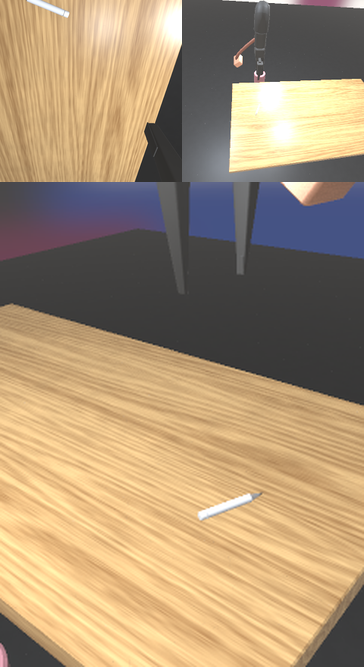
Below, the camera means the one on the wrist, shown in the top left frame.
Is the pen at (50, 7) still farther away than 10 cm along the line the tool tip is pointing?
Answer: Yes.
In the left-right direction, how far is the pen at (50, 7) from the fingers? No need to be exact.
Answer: I'd say 4 cm to the left.
